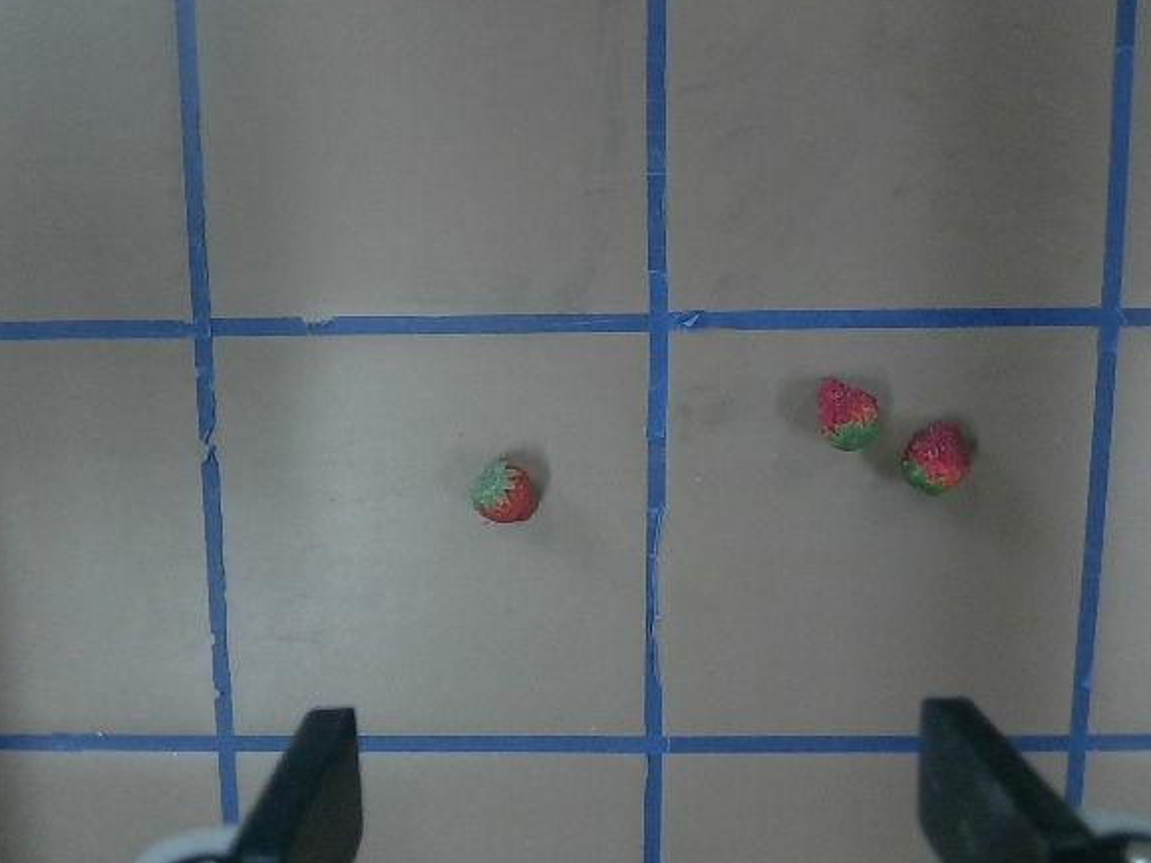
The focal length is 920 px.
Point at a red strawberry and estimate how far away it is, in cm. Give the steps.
Position in the image: (505, 498)
Edges: (483, 473), (528, 518)
Size in pixels = √((528 - 483)² + (518 - 473)²) = 64 px
Physical size ≈ 3.3 cm
Depth = focal length · physical size / size in pixels = 920 · 3.3 / 64 = 47.4 cm
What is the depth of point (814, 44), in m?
0.461
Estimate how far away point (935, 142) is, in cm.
46.6
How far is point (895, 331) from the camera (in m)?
0.480
